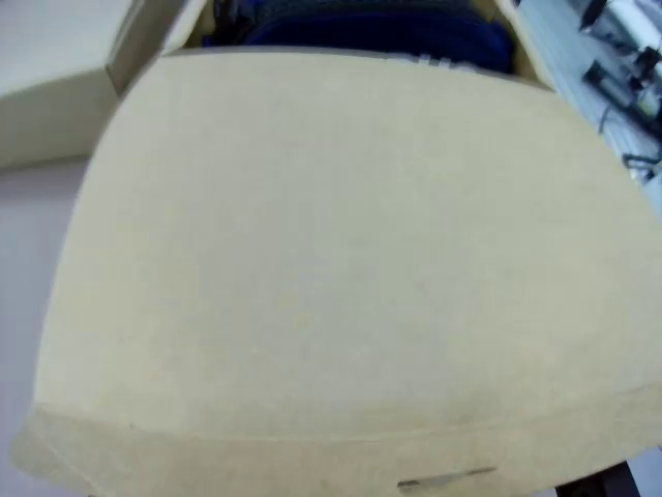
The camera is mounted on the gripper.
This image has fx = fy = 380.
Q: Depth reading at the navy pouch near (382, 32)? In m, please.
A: 0.210 m.
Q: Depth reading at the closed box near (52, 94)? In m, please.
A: 0.178 m.
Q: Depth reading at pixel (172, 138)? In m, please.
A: 0.141 m.
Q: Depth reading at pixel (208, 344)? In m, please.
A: 0.103 m.
